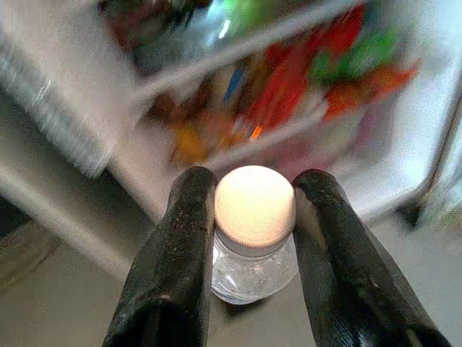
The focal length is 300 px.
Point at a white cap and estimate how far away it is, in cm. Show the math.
Pixel: (254, 195)
Edges: (254, 165), (254, 256)
Apparent size = 256 - 165 = 91 px
Real size ≈ 2.8 cm
Distance from the camera = focal length × real size / apparent size = 300 × 2.8 / 91 = 9.2 cm
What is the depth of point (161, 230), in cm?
6.7
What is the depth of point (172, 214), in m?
0.071
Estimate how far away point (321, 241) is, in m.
0.070
